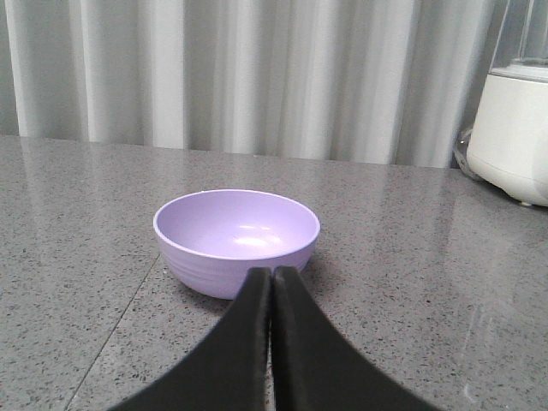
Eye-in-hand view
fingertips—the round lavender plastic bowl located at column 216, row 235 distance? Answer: Something like 11.1 in.
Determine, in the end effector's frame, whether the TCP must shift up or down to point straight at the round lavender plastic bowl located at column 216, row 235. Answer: You'd move down.
